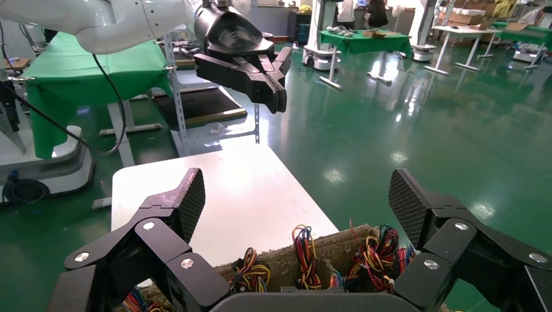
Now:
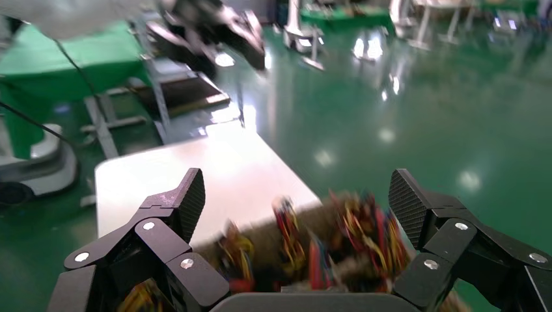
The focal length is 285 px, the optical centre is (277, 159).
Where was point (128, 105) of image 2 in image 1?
[146, 111]
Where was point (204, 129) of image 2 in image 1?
[218, 141]
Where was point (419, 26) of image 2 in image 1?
[438, 51]
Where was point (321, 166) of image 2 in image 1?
[332, 184]
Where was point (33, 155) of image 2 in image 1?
[53, 155]
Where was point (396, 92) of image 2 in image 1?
[410, 115]
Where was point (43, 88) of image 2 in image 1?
[70, 92]
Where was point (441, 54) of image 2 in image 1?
[458, 79]
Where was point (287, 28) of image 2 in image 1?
[306, 46]
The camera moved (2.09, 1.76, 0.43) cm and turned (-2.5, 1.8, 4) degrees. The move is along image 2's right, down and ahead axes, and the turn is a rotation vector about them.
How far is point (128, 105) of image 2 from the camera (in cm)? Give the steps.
Same point in image 1: (146, 111)
Lens distortion: small
With the camera's turn undone = (146, 111) rotated by (2.5, -1.8, -4) degrees = (130, 107)
Parallax in x = 130 - 128 = 2 px, too small to triangulate
Estimated depth: about 275.3 cm
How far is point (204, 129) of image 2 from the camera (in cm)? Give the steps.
Same point in image 1: (218, 141)
Lens distortion: small
With the camera's turn undone = (218, 141) rotated by (2.5, -1.8, -4) degrees = (207, 133)
Parallax in y = 133 - 129 = 4 px, too small to triangulate
Estimated depth: about 170.7 cm
